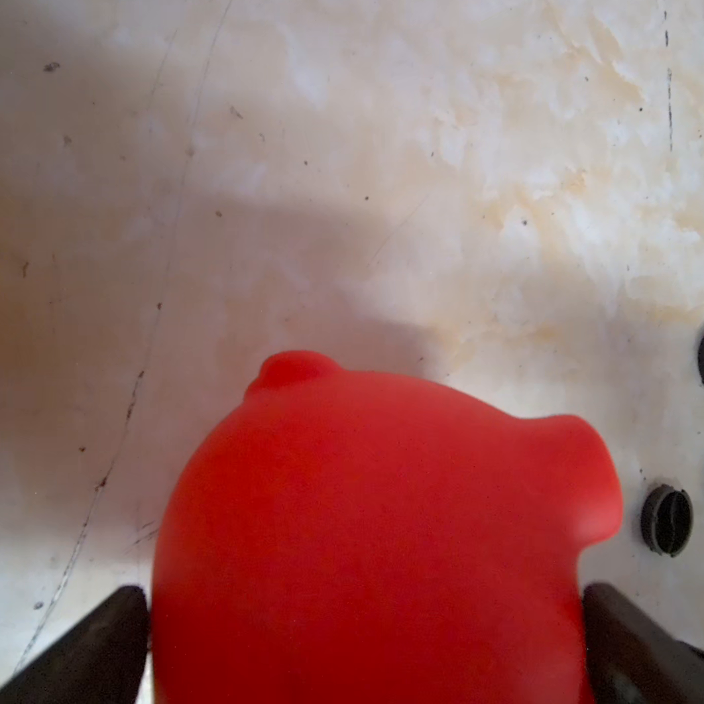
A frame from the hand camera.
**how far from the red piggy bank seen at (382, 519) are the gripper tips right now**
approx. 3.1 centimetres

